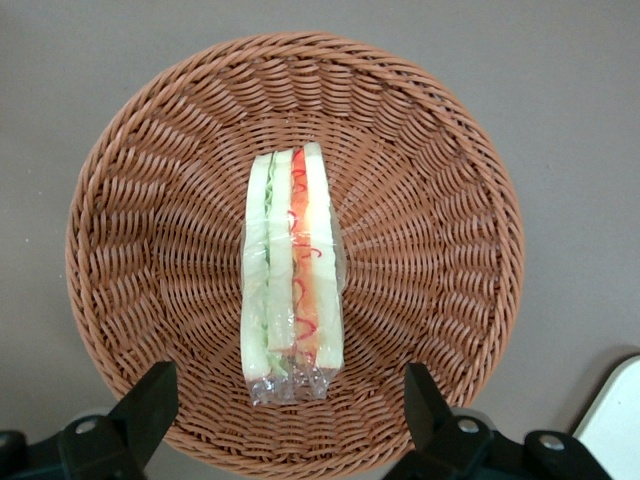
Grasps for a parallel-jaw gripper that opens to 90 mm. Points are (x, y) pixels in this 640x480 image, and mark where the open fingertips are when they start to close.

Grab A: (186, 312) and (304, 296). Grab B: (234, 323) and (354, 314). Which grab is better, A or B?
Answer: B

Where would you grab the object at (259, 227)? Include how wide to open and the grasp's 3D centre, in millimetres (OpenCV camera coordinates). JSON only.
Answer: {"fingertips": [[207, 286], [372, 268]], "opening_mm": 87, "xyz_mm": [-18, 17, 205]}

